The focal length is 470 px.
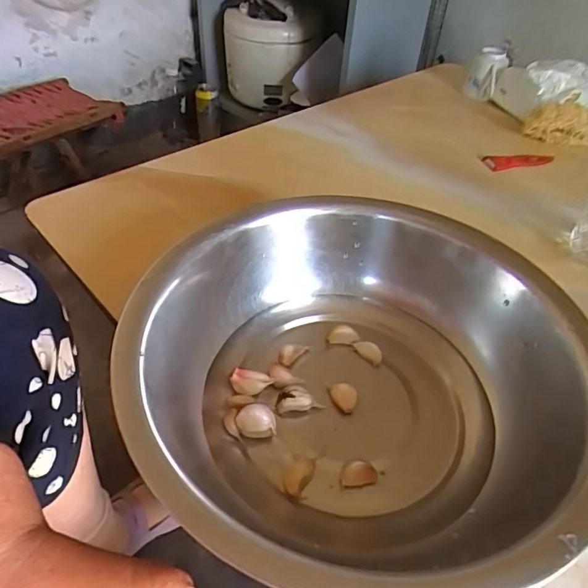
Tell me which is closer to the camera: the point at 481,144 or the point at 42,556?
the point at 42,556

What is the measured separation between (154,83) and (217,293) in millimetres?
1005

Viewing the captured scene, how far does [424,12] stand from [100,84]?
772 millimetres

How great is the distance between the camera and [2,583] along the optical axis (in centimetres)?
18.4

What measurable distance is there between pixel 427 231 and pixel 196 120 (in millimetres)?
1029

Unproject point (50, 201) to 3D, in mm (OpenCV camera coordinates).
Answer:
(-259, -99, 506)

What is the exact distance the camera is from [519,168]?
23.84 inches

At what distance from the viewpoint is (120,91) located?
1.178 meters

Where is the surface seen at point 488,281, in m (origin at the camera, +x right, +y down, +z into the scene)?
(0.146, -0.009, 0.356)

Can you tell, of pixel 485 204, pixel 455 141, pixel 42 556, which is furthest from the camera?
pixel 455 141

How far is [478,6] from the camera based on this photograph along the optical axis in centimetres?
104.7

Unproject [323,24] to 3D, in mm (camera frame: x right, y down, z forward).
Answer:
(67, -617, 1088)

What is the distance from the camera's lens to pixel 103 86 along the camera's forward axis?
1153 millimetres

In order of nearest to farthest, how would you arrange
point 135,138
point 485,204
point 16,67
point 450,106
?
point 485,204 < point 450,106 < point 16,67 < point 135,138

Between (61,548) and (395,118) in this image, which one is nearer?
(61,548)

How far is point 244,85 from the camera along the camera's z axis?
4.012 ft

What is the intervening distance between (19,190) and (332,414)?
3.398 feet

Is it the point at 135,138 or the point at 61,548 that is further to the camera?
the point at 135,138

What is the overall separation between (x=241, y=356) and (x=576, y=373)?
0.737 feet

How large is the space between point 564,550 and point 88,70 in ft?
4.067

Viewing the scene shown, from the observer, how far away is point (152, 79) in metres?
1.172

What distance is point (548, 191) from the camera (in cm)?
57.2

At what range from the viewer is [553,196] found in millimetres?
565
